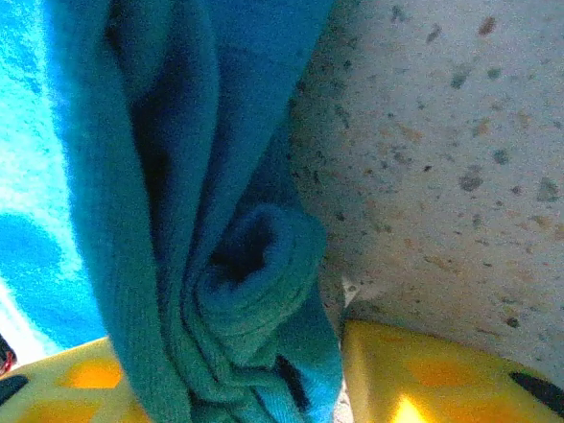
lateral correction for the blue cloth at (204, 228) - left
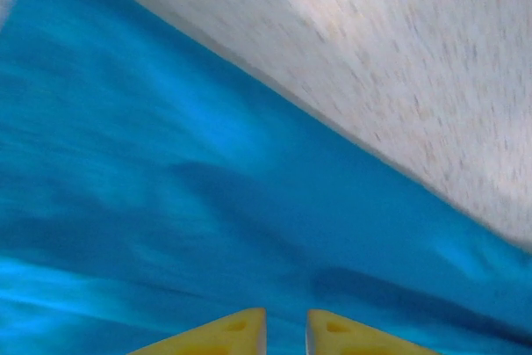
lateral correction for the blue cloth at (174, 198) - left
